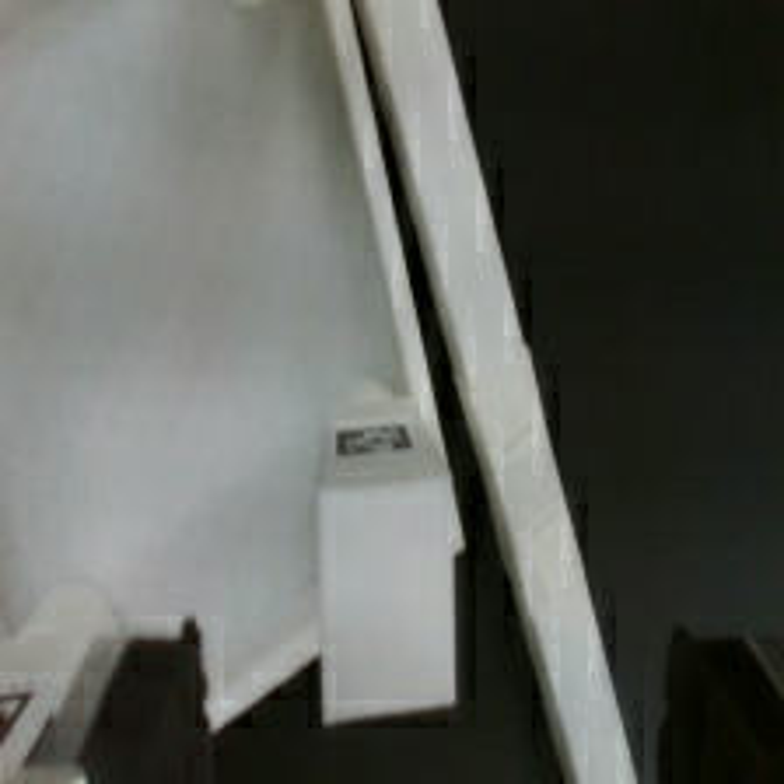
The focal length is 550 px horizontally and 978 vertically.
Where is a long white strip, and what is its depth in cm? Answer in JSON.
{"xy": [407, 40], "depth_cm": 17.5}
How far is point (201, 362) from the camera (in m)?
0.201
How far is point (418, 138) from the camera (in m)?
0.178
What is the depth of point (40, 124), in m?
0.188
